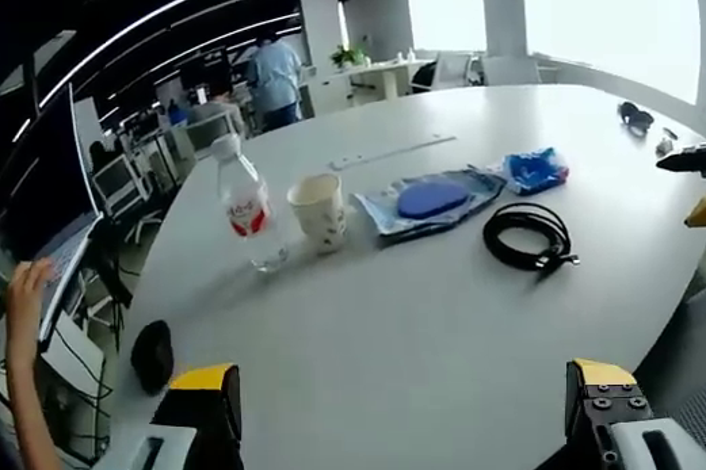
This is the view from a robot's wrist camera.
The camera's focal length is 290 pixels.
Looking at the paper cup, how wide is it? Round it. 6 centimetres
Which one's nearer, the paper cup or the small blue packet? the paper cup
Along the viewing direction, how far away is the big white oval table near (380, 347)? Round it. 25 centimetres
